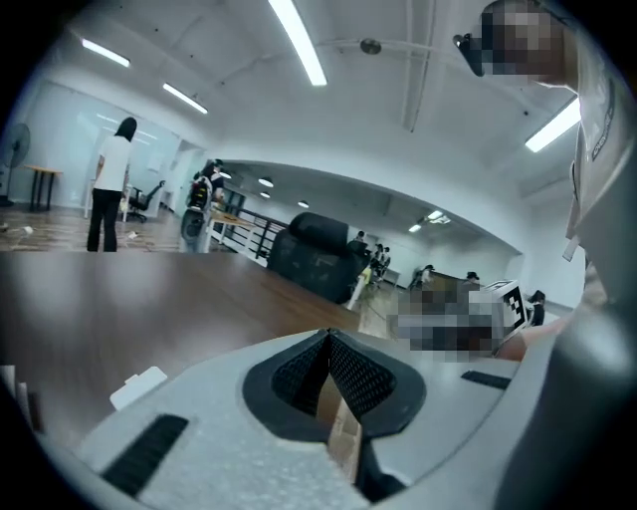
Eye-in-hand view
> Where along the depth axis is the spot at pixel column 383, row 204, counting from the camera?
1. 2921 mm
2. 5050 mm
2. 5050 mm
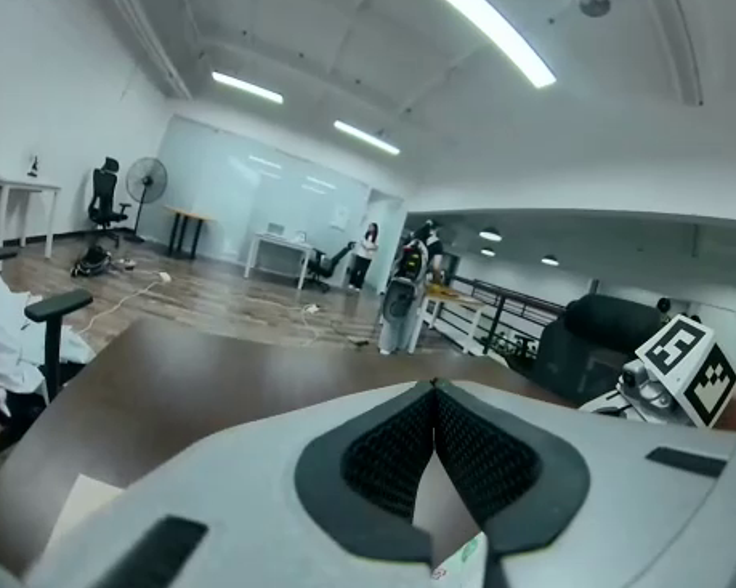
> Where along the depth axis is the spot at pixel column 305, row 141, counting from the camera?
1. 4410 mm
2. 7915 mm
1. 4410 mm
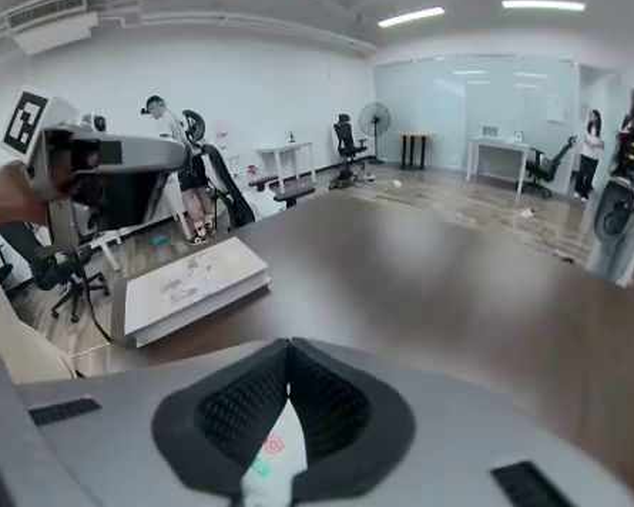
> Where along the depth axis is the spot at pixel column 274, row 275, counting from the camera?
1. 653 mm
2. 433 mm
2. 433 mm
